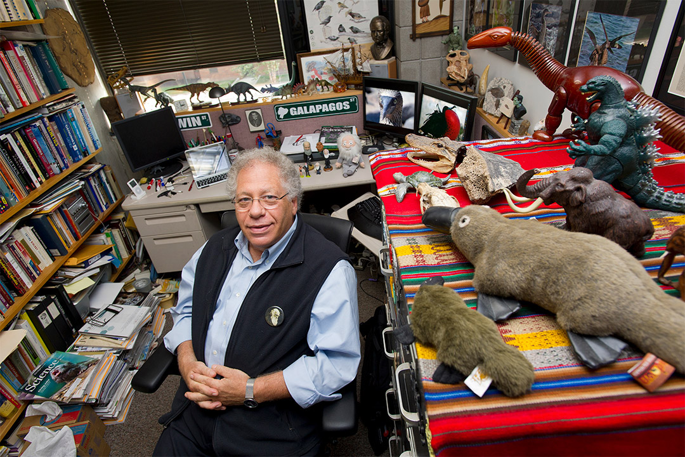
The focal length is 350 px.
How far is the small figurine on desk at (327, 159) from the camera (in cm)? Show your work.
Opposite edges: (326, 148), (328, 171)
Real size ≈ 16.5 cm
Size in pixels = √((328 − 326)² + (171 − 148)²) = 23 px
Depth = focal length × real size ÷ size in pixels = 350 × 16.5 ÷ 23 = 251.1 cm
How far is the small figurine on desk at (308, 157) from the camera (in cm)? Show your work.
Opposite edges: (306, 140), (309, 170)
Real size ≈ 23.1 cm
Size in pixels = √((309 − 306)² + (170 − 140)²) = 30 px
Depth = focal length × real size ÷ size in pixels = 350 × 23.1 ÷ 30 = 269.5 cm
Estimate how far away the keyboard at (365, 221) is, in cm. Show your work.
Opposite edges: (375, 196), (375, 239)
Real size ≈ 27.3 cm
Size in pixels = 239 − 196 = 43 px
Depth = focal length × real size ÷ size in pixels = 350 × 27.3 ÷ 43 = 222.2 cm
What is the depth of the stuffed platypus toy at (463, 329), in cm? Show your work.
Opposite edges: (415, 295), (528, 391)
Real size ≈ 27.9 cm
Size in pixels = √((528 − 415)² + (391 − 295)²) = 148 px
Depth = focal length × real size ÷ size in pixels = 350 × 27.9 ÷ 148 = 66.0 cm
